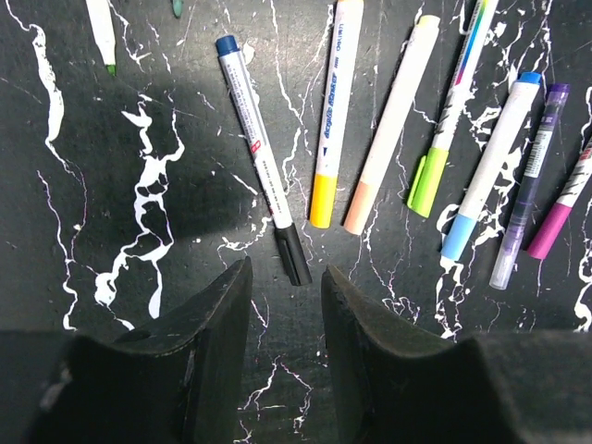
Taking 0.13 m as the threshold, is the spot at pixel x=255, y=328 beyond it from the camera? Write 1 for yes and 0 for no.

1

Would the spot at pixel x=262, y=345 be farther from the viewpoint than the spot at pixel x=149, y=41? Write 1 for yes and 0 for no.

1

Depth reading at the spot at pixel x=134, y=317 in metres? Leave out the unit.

0.210

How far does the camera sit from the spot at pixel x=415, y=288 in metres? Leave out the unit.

0.254

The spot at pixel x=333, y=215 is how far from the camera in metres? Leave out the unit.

0.219

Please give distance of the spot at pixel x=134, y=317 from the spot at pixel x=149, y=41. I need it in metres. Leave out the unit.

0.148

